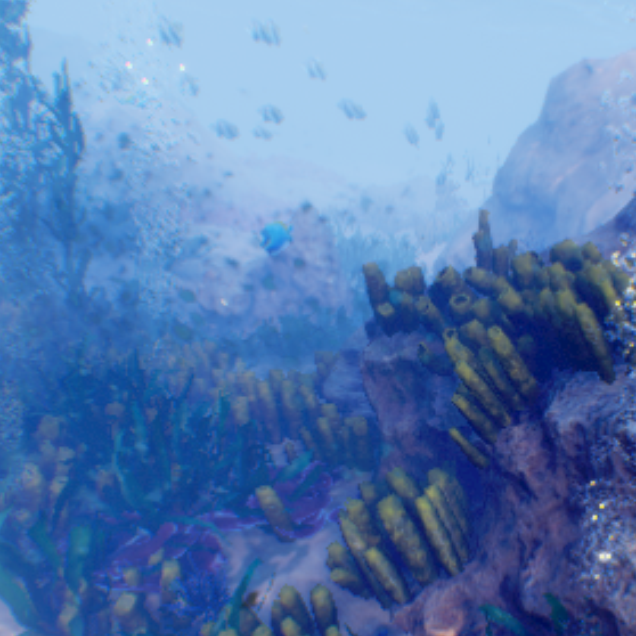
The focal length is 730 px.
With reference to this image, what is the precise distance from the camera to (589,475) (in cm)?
390

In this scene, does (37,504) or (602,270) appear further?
(37,504)

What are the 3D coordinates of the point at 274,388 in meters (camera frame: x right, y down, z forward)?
(-0.41, 0.80, 7.99)

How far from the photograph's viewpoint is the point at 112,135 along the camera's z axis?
27.4 metres

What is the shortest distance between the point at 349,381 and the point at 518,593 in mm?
4414

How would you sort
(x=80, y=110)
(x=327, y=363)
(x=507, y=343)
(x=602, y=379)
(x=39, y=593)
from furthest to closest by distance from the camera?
(x=80, y=110)
(x=327, y=363)
(x=39, y=593)
(x=507, y=343)
(x=602, y=379)

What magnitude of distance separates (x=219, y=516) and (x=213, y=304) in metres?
7.77

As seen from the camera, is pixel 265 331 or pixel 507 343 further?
pixel 265 331

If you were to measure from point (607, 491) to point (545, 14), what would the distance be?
60867 millimetres

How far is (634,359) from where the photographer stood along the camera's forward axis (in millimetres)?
4057

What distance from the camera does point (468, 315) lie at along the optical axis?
5595mm

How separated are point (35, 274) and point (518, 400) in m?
10.9

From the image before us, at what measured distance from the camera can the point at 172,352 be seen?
10.6m

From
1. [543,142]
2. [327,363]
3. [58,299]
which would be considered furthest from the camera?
[543,142]

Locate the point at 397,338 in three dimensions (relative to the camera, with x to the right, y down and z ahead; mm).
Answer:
(712, 201, 6191)

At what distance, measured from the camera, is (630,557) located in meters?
3.42

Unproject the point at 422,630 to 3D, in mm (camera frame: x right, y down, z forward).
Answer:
(688, 2046, 4502)

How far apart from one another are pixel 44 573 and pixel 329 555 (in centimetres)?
211

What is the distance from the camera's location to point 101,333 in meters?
12.5

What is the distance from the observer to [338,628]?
4.80 meters

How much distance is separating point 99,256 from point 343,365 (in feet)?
32.1

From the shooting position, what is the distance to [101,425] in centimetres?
695

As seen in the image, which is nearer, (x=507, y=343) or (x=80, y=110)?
(x=507, y=343)
